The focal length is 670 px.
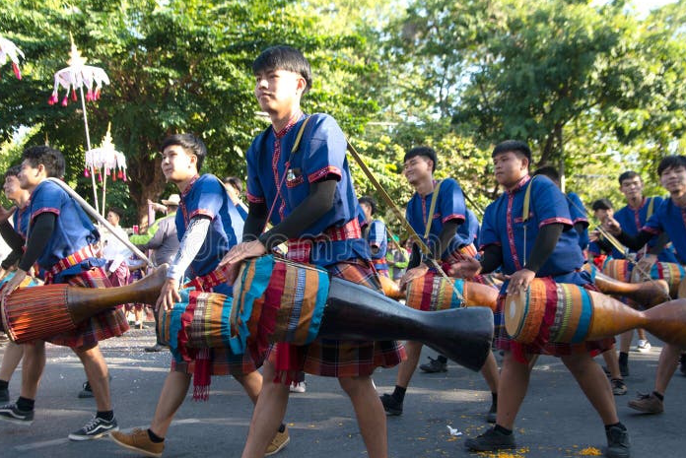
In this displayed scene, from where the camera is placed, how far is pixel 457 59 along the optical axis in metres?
23.8

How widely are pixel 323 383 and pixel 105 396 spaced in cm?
228

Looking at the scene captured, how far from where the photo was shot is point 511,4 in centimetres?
2320

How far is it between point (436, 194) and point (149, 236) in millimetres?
4275

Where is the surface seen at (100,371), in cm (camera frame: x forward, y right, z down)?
(411, -149, 88)

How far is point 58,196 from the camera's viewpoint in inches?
168

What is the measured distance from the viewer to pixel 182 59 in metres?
16.0

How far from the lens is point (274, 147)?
10.0 feet

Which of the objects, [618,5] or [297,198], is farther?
[618,5]

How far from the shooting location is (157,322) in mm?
3040

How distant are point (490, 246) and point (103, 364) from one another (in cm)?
253

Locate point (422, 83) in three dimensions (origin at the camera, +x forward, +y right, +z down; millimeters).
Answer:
(24978, 2926, -5382)

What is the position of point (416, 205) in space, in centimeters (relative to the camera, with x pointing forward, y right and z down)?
(568, 62, -20)

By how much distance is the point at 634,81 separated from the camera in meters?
20.0

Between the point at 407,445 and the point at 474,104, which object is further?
the point at 474,104

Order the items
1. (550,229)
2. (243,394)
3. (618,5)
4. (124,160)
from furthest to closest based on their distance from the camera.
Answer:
(618,5)
(124,160)
(243,394)
(550,229)

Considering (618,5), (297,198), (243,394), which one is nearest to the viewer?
(297,198)

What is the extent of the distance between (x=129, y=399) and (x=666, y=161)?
4.59 metres

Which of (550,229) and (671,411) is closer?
(550,229)

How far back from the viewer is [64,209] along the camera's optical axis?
4.34m

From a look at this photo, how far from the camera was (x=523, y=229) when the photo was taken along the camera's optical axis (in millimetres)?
4021

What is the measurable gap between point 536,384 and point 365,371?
3.58 m

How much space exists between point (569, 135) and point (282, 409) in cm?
2252
